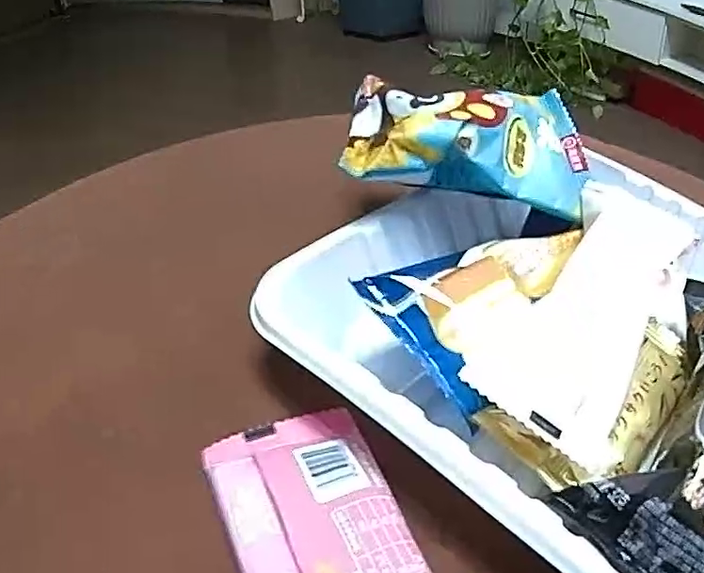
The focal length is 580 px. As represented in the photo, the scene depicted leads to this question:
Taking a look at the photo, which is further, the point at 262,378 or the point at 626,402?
the point at 262,378

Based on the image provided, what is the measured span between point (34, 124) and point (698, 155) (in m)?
2.216

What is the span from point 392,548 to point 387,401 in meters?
0.037

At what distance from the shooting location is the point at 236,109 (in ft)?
5.584

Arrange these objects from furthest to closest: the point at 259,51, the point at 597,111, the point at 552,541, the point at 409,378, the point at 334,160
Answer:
the point at 259,51
the point at 597,111
the point at 334,160
the point at 409,378
the point at 552,541

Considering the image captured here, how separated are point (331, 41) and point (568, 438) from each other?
242.3cm

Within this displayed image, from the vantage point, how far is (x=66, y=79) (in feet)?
7.605

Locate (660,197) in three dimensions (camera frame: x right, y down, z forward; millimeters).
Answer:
(139, -49, 237)

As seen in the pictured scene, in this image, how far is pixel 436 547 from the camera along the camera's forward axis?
0.144 m

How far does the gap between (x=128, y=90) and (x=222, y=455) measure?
2.199 m

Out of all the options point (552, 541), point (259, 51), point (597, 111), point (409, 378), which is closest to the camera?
point (552, 541)

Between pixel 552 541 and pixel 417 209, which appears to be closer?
pixel 552 541

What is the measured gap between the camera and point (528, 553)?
0.141 metres

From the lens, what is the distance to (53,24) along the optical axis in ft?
12.510

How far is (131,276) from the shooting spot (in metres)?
0.250

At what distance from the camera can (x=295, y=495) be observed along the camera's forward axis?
0.145 m

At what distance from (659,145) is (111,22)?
330.3cm

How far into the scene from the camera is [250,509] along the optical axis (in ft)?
0.467

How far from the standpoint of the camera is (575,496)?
0.399 ft

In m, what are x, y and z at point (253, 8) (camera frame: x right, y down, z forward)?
(-0.472, -1.521, 2.829)

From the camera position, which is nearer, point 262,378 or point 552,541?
point 552,541

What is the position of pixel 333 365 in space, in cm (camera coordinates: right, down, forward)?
(-0.5, 2.1, 15.5)

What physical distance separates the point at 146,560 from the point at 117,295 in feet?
0.430
